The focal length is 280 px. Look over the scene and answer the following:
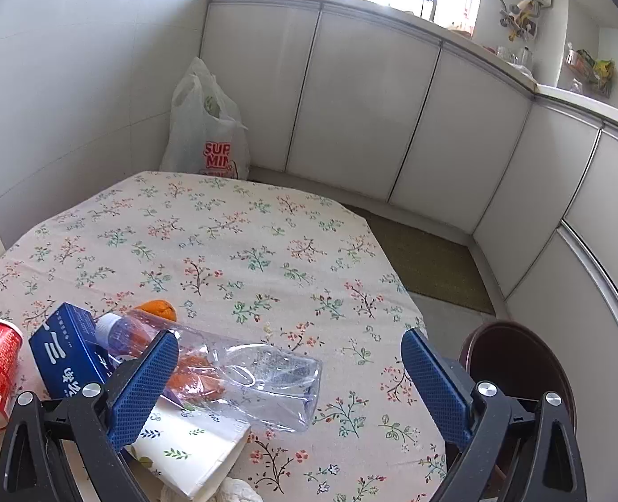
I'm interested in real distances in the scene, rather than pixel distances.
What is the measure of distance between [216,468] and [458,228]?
113.8 centimetres

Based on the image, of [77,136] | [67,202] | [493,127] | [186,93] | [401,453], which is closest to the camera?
[401,453]

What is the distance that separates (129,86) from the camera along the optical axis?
20.09 inches

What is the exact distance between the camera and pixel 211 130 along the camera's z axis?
2.408 feet

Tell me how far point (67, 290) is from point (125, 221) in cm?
14.9

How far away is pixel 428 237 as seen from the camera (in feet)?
3.428

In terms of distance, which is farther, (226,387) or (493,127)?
(493,127)

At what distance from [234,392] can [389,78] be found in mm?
925

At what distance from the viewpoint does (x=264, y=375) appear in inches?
6.39

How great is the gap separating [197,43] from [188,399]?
1041mm

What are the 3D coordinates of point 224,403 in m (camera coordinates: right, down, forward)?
(-0.053, 0.099, 0.153)

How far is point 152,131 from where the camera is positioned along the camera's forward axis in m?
0.693

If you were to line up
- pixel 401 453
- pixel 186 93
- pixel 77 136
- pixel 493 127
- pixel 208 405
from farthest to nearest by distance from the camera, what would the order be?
1. pixel 493 127
2. pixel 186 93
3. pixel 77 136
4. pixel 401 453
5. pixel 208 405

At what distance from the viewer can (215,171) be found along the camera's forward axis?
80.7cm

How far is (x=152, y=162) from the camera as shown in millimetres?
749

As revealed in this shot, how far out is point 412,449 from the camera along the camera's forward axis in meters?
0.192

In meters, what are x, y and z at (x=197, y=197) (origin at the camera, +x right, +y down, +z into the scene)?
(-0.187, -0.092, 0.430)

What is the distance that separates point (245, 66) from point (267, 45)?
0.107 meters

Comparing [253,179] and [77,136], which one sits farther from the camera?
[253,179]

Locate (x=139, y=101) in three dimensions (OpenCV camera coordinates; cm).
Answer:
(-46.5, -42.5, 57.5)

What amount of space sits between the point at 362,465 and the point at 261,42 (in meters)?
1.042

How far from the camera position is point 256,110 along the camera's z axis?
862 millimetres

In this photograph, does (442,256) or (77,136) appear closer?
(77,136)
